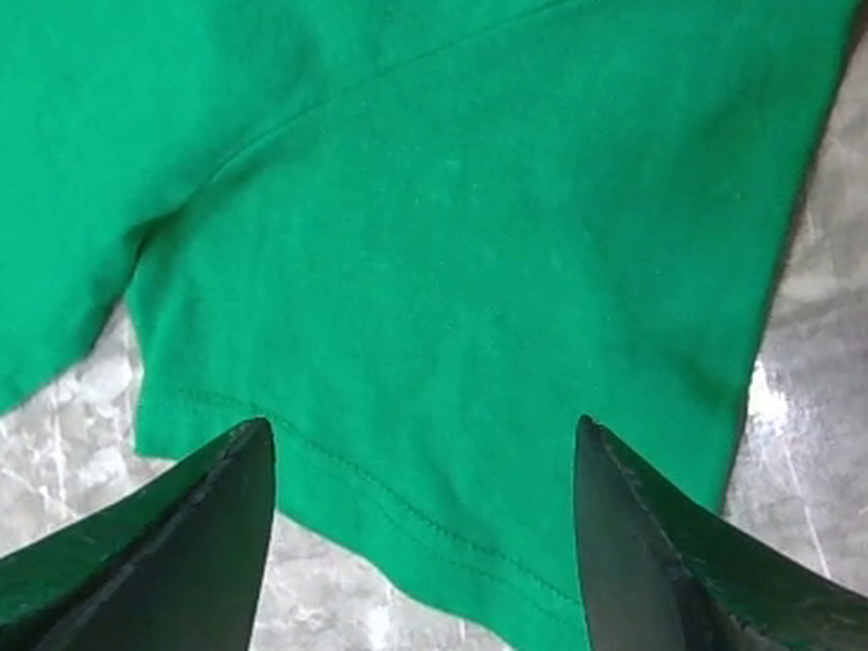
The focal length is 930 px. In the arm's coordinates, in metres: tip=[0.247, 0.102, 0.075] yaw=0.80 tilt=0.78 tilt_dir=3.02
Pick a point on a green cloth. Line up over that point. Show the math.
Green cloth: pixel (416, 86)
Spot straight below the gripper: (585, 342)
Offset right in the picture ~ -0.042 m
Offset up in the picture ~ 0.054 m
Picture right, in the arm's axes = (cos(yaw), sin(yaw)) = (cos(0.80), sin(0.80)) = (0.697, 0.717)
Picture up, in the arm's axes = (-sin(yaw), cos(yaw)) = (-0.717, 0.697)
Move = offset right * picture right + offset up * picture up = -0.042 * (0.697, 0.717) + 0.054 * (-0.717, 0.697) = (-0.068, 0.008) m
New position = tip + move = (0.247, 0.102) + (-0.068, 0.008) = (0.179, 0.110) m
Distance to move = sqrt((-0.068)**2 + 0.008**2) = 0.068 m
Lined up to begin with (within 0.02 m)? 0.068 >= 0.02, so no
